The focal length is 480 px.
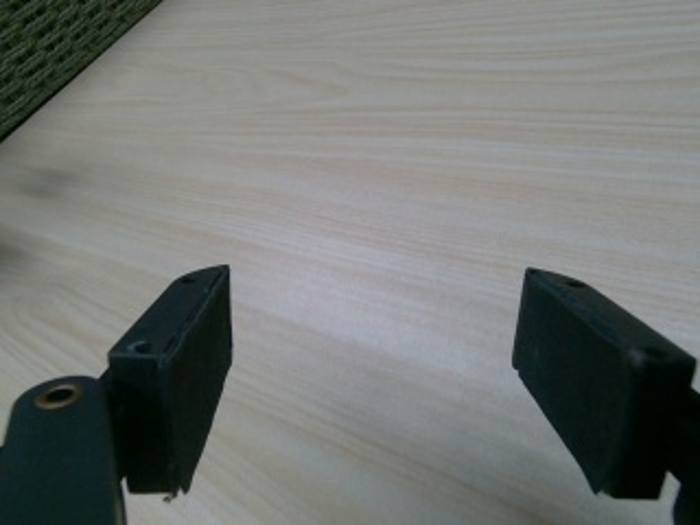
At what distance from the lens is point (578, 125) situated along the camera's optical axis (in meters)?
0.190

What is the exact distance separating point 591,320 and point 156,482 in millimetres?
69

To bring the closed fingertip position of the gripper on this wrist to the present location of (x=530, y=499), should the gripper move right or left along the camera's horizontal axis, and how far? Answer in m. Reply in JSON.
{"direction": "right", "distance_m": 0.041}

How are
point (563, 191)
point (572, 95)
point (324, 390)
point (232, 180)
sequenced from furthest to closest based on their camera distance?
point (232, 180) > point (572, 95) > point (563, 191) > point (324, 390)

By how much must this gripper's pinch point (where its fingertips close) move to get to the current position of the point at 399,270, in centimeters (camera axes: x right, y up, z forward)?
(1.4, 0.4, 6.1)

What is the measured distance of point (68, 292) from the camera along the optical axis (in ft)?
0.724

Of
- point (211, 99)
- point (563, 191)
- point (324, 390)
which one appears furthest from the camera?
point (211, 99)

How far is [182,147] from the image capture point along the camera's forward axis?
0.269m

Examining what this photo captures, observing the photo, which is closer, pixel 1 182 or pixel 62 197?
pixel 62 197

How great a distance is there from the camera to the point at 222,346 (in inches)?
3.61

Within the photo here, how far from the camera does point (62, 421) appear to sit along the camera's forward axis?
0.059 metres

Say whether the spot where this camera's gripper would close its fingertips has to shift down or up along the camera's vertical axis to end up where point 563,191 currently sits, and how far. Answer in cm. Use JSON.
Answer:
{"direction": "up", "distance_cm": 3.2}

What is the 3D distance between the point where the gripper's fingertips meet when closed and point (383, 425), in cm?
5.1

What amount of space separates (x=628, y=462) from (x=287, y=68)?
275 millimetres

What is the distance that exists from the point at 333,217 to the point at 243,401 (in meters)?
0.082

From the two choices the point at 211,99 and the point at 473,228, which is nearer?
the point at 473,228

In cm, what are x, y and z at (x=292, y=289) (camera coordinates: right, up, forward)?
(-2.2, -1.0, 18.2)

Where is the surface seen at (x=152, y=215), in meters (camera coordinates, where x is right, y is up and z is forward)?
(-0.102, 0.024, 0.239)

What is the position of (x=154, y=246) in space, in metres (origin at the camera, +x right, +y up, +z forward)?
(-0.094, 0.008, 0.223)

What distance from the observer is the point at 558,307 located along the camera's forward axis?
0.263 ft

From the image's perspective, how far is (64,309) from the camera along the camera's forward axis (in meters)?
0.214

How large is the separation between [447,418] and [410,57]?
0.636ft

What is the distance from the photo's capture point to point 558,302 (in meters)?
0.080

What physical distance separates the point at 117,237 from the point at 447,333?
0.571 feet

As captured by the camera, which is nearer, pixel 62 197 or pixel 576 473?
pixel 576 473

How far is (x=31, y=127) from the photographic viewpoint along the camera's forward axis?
1.160ft

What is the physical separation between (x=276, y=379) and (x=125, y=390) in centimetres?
9.7
